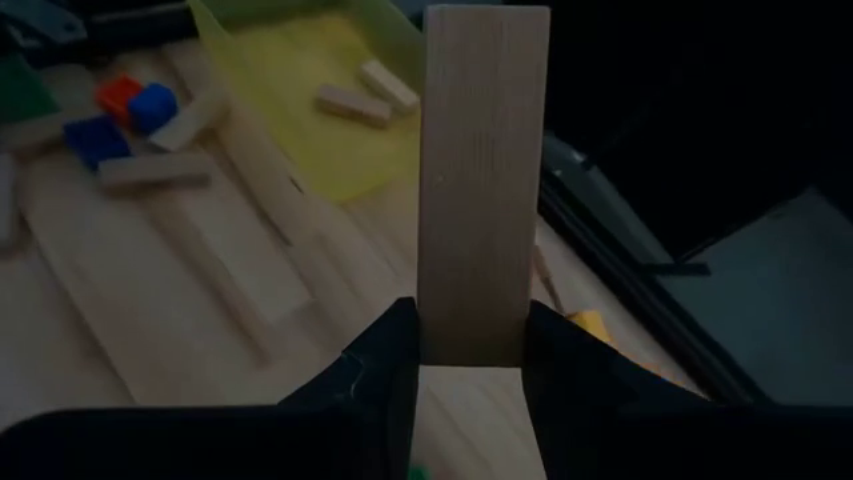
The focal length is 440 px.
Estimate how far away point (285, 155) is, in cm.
41.0
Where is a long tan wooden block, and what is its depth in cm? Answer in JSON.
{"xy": [487, 40], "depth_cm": 8.9}
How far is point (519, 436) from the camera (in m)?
0.35
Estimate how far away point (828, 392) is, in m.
1.68
